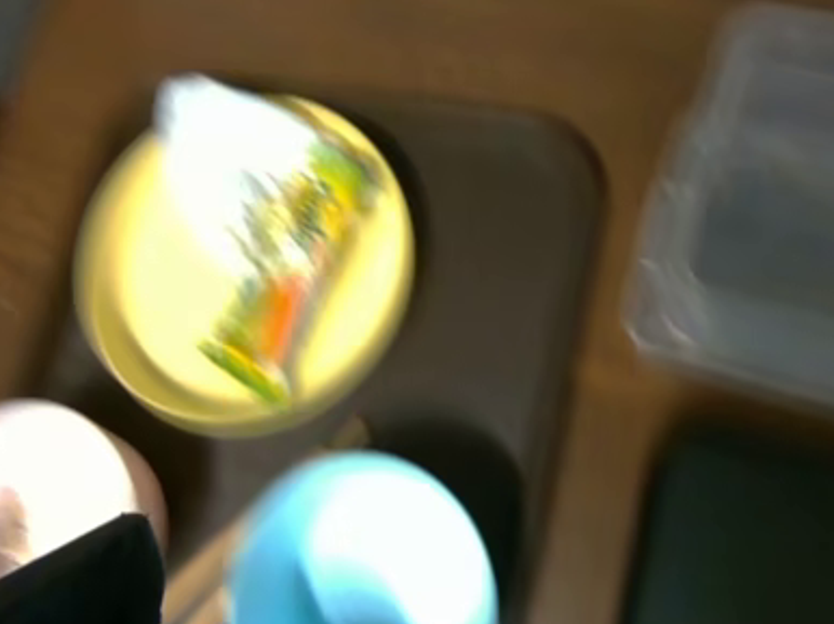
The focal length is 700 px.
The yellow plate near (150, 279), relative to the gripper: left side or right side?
Left.
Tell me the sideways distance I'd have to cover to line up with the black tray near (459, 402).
Left by 2 cm.
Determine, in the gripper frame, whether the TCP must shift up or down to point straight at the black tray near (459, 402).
Down.
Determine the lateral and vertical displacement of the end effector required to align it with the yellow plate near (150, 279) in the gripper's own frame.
Left by 20 cm; down by 7 cm.
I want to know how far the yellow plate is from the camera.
Approx. 40 cm.
